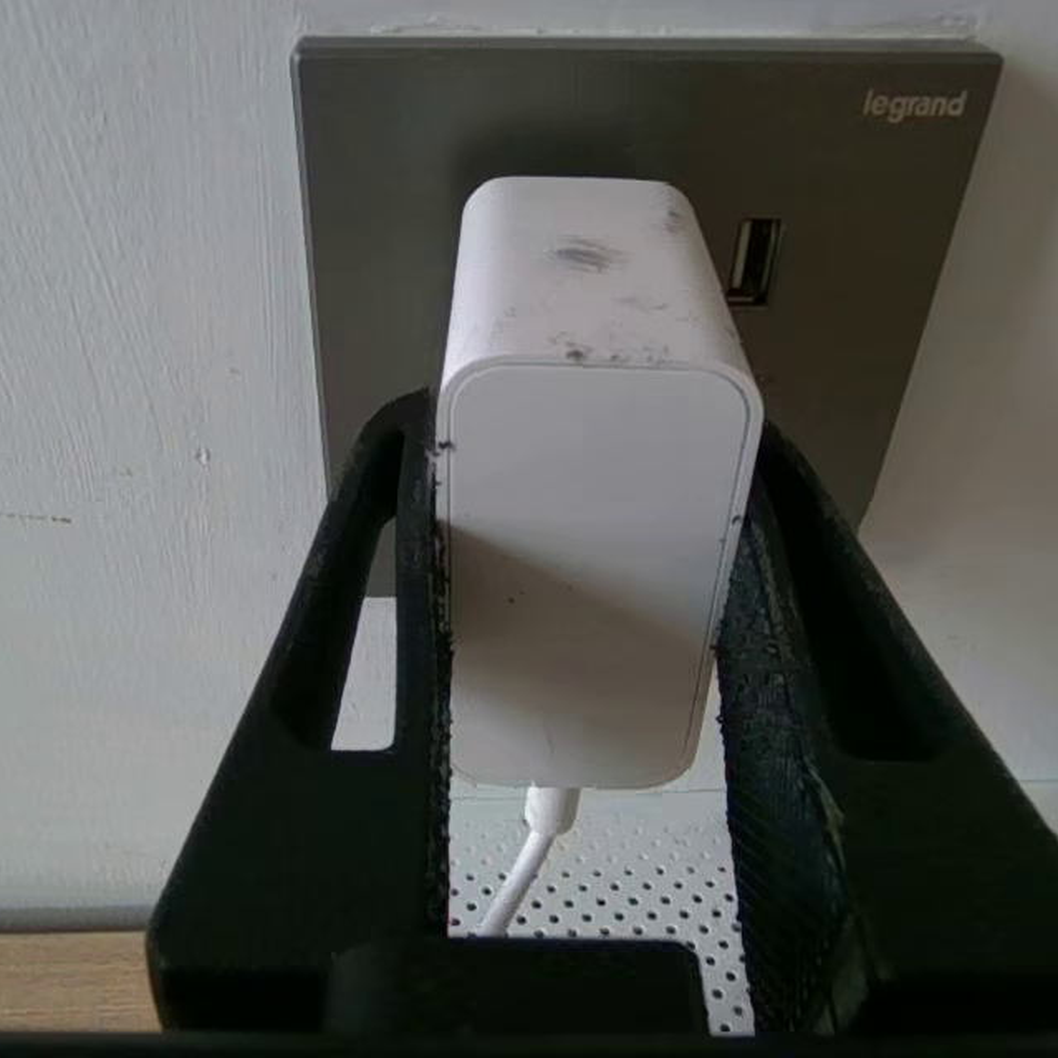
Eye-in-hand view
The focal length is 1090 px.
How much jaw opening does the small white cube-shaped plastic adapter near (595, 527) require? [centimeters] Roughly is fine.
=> About 3 centimeters
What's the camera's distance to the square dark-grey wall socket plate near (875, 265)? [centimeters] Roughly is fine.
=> About 14 centimeters
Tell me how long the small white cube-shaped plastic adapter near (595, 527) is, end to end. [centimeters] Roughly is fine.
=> About 7 centimeters
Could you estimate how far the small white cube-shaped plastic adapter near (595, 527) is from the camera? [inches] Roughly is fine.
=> About 4 inches
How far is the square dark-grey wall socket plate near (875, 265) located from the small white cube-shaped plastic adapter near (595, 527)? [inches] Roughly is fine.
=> About 3 inches
